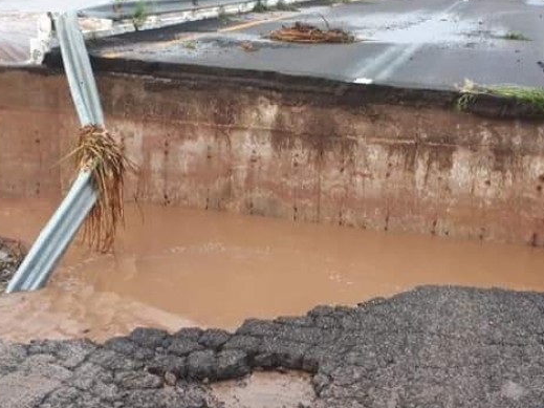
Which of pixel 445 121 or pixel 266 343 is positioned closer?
pixel 266 343

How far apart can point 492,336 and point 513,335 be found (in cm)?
13

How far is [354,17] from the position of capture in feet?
54.2

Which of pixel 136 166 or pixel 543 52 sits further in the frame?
pixel 543 52

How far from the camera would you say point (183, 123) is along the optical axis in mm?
7775

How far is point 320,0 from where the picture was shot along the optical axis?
21.1 m

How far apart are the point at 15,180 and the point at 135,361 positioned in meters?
4.97

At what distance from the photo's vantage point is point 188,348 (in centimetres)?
425

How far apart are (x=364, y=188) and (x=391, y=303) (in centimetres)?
265

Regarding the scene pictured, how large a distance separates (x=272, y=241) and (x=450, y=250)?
165 centimetres

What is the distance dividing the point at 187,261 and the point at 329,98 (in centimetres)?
211

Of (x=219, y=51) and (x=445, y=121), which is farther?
(x=219, y=51)

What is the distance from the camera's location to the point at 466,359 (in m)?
4.03

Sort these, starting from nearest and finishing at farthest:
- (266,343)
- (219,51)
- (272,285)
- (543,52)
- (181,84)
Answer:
(266,343)
(272,285)
(181,84)
(219,51)
(543,52)

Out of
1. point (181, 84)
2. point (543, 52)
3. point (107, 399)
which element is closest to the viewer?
point (107, 399)

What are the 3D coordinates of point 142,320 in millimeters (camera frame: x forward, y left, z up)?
(5559, 940, -841)

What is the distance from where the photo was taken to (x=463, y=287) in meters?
5.06

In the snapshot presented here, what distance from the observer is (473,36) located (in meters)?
13.6

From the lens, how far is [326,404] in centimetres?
367

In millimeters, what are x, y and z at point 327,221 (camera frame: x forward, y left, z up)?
(7437, -545, -174)

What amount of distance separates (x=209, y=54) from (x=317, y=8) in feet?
32.6

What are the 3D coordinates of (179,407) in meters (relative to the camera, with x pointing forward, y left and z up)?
(3.64, 0.44, -0.96)

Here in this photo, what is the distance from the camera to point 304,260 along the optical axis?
679 centimetres
